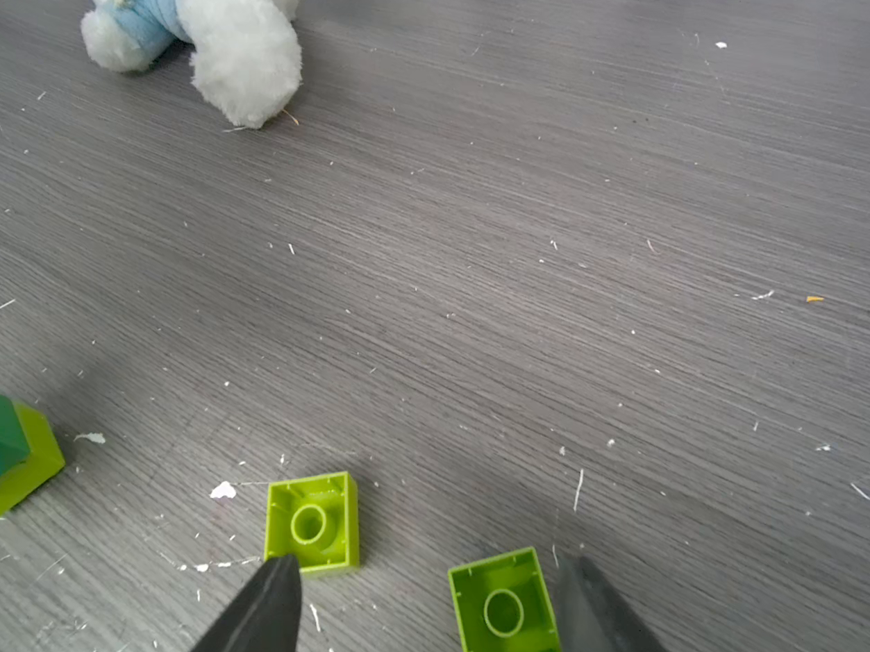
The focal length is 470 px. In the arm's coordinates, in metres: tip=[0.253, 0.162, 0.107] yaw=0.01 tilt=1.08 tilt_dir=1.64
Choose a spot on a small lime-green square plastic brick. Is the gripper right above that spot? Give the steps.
Small lime-green square plastic brick: at (499, 594)
Going straight down, the gripper lands at: (463, 612)
Error right in the picture ≈ 0.013 m
Error up in the picture ≈ 0.006 m
Picture right, in the arm's axes = (cos(yaw), sin(yaw)) = (cos(0.01), sin(0.01)) = (1.000, 0.010)
Picture up, in the arm's axes = (-sin(yaw), cos(yaw)) = (-0.010, 1.000)
Move = error right * picture right + error up * picture up = 0.013 * (1.000, 0.010) + 0.006 * (-0.010, 1.000) = (0.013, 0.006) m
New position = tip + move = (0.253, 0.162) + (0.013, 0.006) = (0.266, 0.168) m
Distance to move = sqrt(0.013^2 + 0.006^2) = 0.014 m
Lined up (within 0.02 m)? 0.014 < 0.02, so yes
